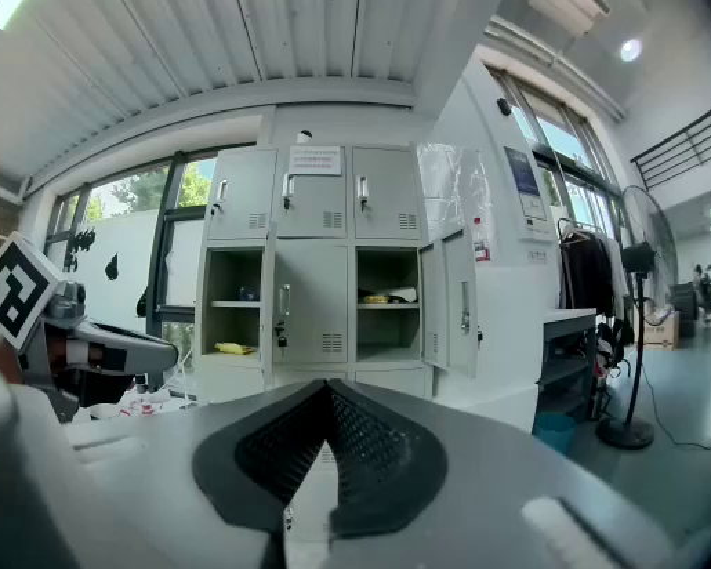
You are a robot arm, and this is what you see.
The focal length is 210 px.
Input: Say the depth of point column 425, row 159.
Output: 90.7 centimeters.
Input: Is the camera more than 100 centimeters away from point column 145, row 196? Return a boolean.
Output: True
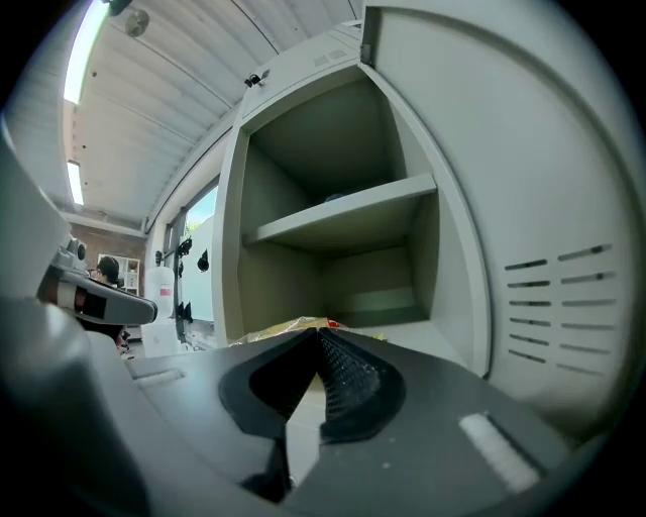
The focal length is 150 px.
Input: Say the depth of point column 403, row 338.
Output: 21.3 centimeters.
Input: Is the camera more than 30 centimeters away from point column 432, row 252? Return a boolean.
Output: False
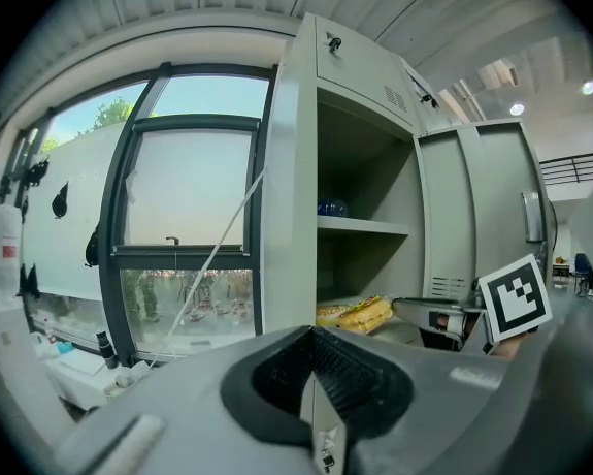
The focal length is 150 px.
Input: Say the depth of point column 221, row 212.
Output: 80.6 centimeters.
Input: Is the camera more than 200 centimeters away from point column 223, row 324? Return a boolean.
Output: False
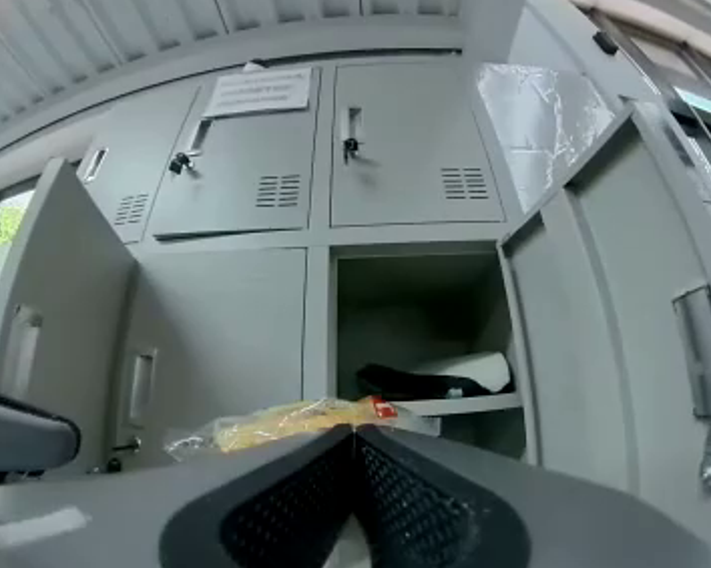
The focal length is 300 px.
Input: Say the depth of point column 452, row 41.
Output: 119.7 centimeters.
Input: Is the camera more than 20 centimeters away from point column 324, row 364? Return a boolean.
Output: True
